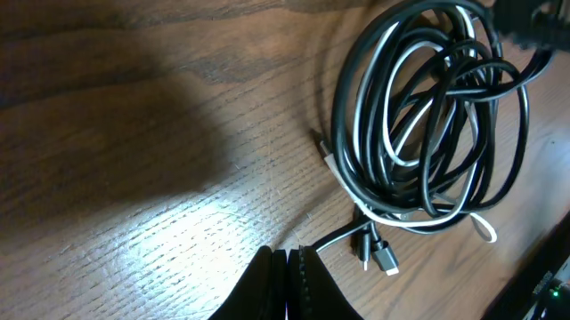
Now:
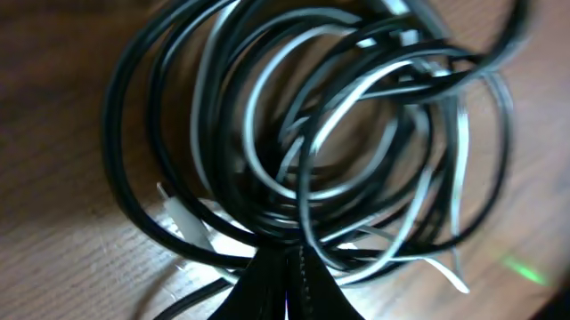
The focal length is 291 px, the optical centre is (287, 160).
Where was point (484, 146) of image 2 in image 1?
hidden
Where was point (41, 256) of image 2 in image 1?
[233, 192]
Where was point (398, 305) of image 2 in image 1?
[425, 269]
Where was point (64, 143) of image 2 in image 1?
[269, 103]
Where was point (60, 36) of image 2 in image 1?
[286, 25]
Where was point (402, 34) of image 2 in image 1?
[468, 52]
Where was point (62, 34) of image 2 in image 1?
[288, 23]
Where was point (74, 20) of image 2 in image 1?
[296, 15]
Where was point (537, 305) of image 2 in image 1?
[502, 283]
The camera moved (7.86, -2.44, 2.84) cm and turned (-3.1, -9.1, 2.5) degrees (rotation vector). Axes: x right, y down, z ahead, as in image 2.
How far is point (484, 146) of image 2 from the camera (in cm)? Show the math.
In image 1: hidden, so can't triangulate
Depth ≈ 17.7 cm
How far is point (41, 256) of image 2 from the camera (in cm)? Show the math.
In image 1: (233, 192)
Lens distortion: small
With the camera's turn undone = (233, 192) rotated by (3.1, 9.1, -2.5) degrees = (281, 177)
Disparity in x = 281 - 41 = 240 px
Pixels from centre = 281 - 287 = -6 px
Depth = (focal length · move right - pixels from centre · move ahead) / disparity = (291 · 7.86 - (-6) · 2.84) / 240 = (2287.26 - (-17.04)) / 240 = 2304.3 / 240 = 9.6 cm
